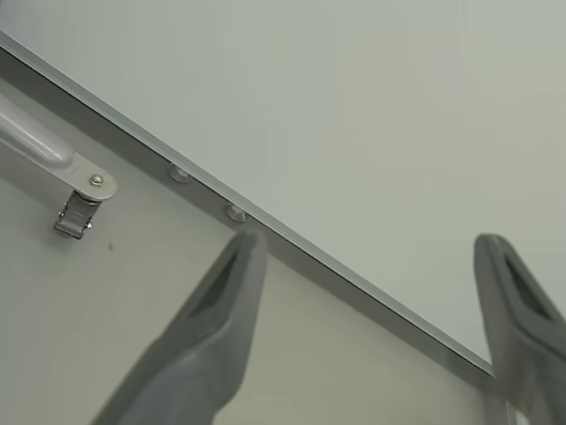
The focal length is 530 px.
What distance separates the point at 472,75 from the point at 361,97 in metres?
0.130

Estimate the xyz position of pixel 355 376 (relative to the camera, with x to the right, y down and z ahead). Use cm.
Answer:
(10.9, 24.2, 76.1)

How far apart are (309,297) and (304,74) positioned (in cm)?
35.4

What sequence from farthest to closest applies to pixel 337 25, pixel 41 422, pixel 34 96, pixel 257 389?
pixel 34 96
pixel 257 389
pixel 337 25
pixel 41 422

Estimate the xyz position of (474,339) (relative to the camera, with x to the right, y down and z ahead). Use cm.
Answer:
(31.1, 20.7, 81.1)

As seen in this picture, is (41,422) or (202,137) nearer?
(41,422)

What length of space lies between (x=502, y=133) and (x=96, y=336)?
51.5 centimetres

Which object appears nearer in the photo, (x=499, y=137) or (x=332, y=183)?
(x=499, y=137)

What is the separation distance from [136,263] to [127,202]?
0.316ft

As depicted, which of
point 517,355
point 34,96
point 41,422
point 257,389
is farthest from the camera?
point 34,96

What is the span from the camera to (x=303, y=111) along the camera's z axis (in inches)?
25.19

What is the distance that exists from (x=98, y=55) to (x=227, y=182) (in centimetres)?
21.8

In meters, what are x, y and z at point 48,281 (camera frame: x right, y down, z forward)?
(-0.251, 0.074, 0.599)

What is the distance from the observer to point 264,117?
655mm

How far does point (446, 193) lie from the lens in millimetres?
663

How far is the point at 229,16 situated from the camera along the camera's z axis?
23.29 inches

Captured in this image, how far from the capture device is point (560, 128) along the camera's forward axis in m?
0.578

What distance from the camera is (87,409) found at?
537 mm

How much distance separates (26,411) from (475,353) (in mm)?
643

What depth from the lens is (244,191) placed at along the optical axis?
731 mm

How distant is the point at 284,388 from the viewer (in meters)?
0.679

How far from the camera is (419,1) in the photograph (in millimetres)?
534

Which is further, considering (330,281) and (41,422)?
(330,281)
